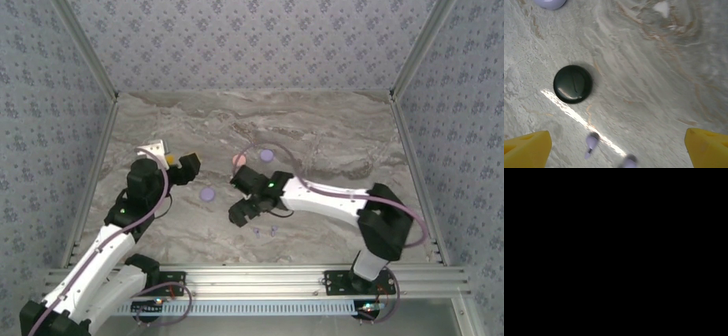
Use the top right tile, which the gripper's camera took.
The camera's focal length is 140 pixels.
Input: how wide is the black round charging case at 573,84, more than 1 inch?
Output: yep
